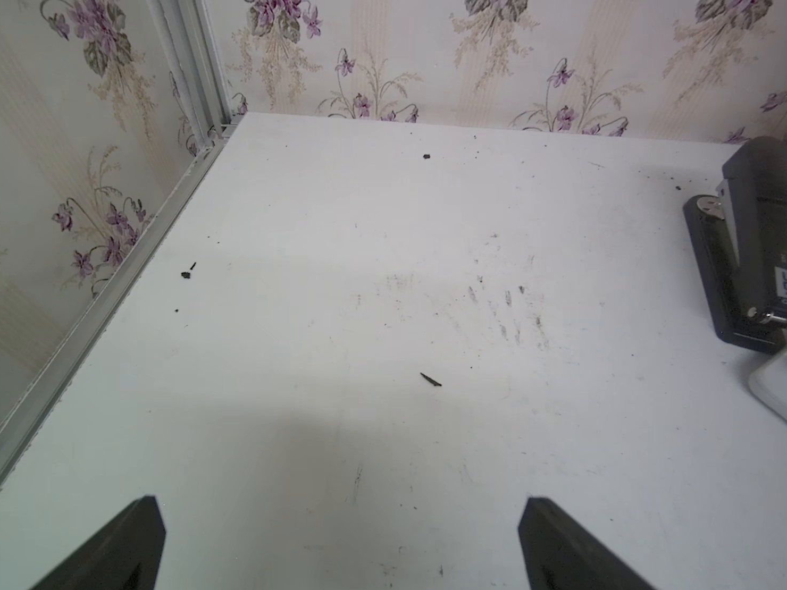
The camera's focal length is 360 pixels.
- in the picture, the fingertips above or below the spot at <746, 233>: below
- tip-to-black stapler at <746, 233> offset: right 10.4 inches, up 1.0 inches, forward 6.8 inches
